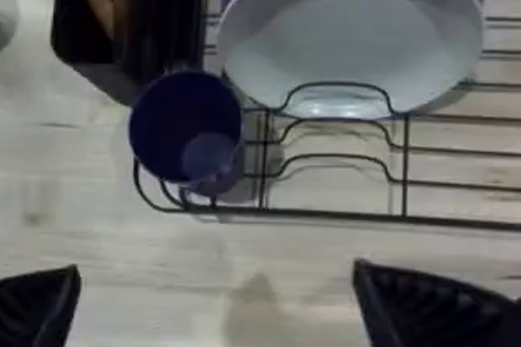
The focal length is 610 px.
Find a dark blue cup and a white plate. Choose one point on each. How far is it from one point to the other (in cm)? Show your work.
Dark blue cup: pixel (187, 144), depth: about 49.0 cm
White plate: pixel (358, 14), depth: about 41.0 cm
Difference across the image: about 14.0 cm
Depth difference = 49.0 - 41.0 = 8.0 cm
Total distance = sqrt(difference across the image^2 + depth difference^2) = sqrt(14.0^2 + 8.0^2) = 16.1 cm
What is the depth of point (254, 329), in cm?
48.7
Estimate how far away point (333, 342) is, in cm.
47.8
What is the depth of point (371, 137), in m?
0.494
